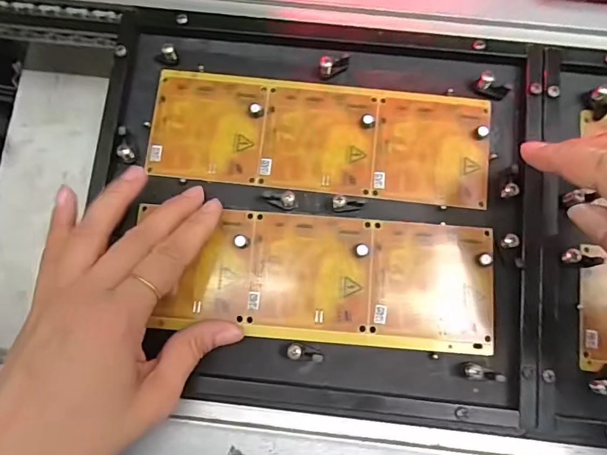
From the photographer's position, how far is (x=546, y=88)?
267mm

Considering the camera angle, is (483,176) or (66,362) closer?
(66,362)

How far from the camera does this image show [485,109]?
274mm

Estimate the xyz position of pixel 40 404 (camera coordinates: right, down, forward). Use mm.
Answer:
(-114, 77, 186)

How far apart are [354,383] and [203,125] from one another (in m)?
0.184

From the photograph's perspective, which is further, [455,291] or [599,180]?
[455,291]

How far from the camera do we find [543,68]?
270mm

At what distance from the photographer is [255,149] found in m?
0.272

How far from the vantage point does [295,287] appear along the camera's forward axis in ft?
0.835

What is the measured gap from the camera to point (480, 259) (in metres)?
0.250

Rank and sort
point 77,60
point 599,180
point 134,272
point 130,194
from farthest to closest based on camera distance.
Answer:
point 77,60 > point 130,194 > point 134,272 > point 599,180

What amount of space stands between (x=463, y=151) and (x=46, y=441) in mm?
267

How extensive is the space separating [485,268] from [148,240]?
191mm

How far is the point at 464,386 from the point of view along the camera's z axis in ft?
0.823

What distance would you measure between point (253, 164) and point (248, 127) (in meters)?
0.025

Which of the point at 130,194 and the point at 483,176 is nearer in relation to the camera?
the point at 130,194

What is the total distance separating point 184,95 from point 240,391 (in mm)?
186

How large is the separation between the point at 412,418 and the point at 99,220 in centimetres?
20.3

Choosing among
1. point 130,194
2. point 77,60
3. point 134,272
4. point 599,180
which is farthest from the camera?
point 77,60

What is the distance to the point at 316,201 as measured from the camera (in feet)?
0.880

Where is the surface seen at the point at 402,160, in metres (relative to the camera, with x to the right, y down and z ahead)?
(0.062, -0.042, 0.270)

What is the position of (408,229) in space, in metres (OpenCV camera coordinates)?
(0.063, 0.001, 0.259)

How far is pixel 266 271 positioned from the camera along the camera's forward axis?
0.841 feet
